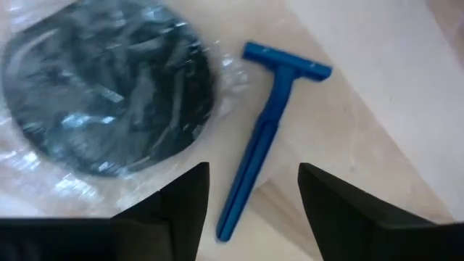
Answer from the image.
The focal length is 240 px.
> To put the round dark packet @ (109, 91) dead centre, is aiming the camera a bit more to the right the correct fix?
No.
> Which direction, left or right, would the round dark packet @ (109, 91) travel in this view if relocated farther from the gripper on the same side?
Left.
